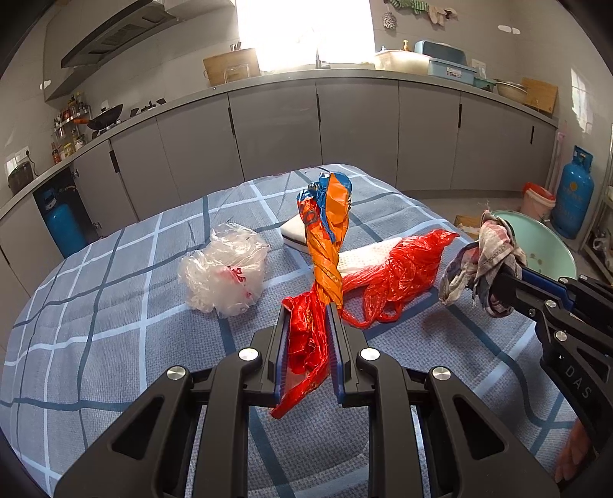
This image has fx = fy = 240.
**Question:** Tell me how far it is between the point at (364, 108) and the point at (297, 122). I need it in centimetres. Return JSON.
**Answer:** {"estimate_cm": 34.5}

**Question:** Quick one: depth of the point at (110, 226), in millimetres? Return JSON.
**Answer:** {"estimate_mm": 1270}

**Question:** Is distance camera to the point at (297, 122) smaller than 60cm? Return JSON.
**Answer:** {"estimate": false}

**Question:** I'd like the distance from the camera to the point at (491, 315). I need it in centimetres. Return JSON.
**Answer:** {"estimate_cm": 12.7}

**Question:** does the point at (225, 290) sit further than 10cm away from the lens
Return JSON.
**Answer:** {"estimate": true}

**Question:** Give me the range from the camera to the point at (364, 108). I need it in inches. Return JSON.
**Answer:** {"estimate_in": 39.3}

